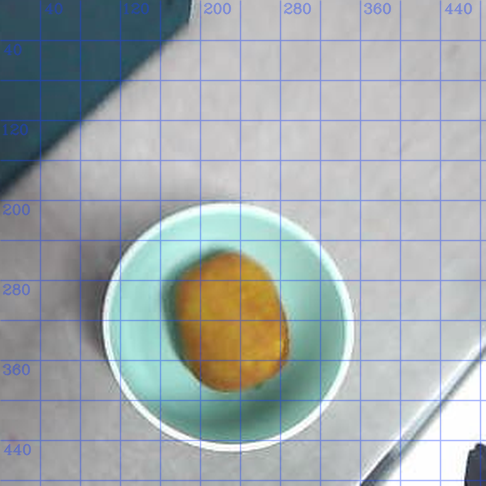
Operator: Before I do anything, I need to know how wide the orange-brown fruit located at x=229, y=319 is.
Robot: 0.054 meters
